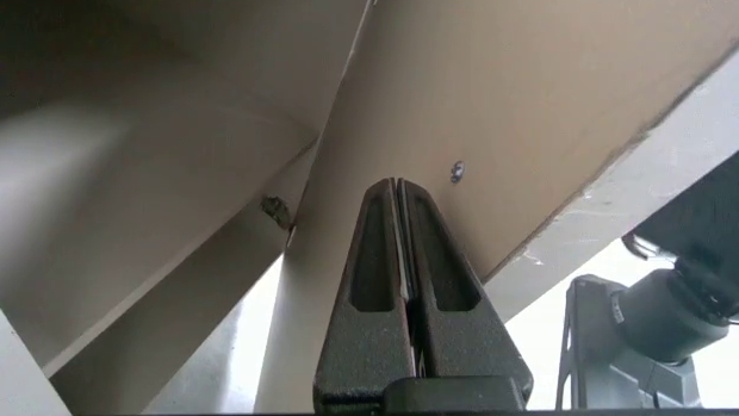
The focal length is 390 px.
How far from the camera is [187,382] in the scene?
62.1cm

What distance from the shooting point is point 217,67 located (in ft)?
1.598

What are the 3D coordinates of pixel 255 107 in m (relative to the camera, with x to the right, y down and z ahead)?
(-0.140, -0.122, 0.476)

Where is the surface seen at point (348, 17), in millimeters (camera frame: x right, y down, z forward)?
(-21, -192, 393)

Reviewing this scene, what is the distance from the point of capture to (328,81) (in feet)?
1.448

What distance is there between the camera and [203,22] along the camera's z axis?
18.01 inches

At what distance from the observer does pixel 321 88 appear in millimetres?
455

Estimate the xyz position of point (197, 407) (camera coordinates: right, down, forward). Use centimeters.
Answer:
(-27.7, 31.9, 61.4)

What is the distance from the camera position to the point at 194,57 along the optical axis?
488 millimetres

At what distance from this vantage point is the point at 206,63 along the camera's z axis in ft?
1.601

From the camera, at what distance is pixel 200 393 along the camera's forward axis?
2.042ft

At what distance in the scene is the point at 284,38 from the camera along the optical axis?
17.12 inches
